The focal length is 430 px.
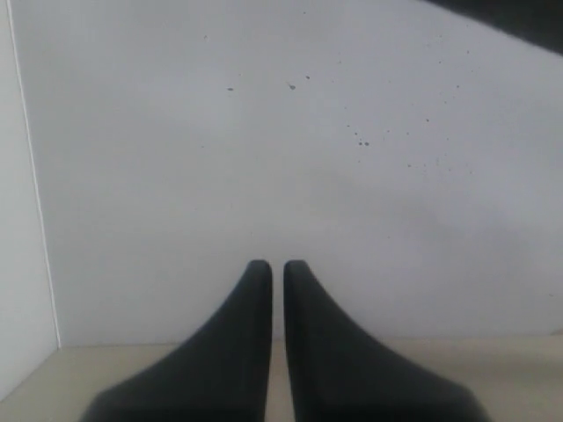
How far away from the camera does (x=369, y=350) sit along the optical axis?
73 mm

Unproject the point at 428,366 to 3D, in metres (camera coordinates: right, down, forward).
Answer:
(0.223, 0.262, 0.655)

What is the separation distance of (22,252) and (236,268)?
0.951 feet

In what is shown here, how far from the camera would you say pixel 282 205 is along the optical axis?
0.621 meters

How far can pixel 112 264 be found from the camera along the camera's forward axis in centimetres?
64.3

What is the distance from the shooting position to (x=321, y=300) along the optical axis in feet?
0.316

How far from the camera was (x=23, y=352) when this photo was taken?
61.0 cm

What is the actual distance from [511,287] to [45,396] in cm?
68.3

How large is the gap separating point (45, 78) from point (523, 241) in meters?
0.703

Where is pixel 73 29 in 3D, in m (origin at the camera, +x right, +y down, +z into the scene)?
(-0.257, -0.202, 0.545)

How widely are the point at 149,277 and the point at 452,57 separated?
0.525 metres

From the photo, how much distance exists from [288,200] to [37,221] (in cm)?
35.5

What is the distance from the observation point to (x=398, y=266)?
25.92 inches

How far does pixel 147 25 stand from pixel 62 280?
0.388 meters

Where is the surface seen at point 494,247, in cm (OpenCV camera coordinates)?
(32.0, 8.3, 65.1)

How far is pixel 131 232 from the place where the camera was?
628 mm

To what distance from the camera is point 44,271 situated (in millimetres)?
640

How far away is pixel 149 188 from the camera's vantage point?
0.609 meters
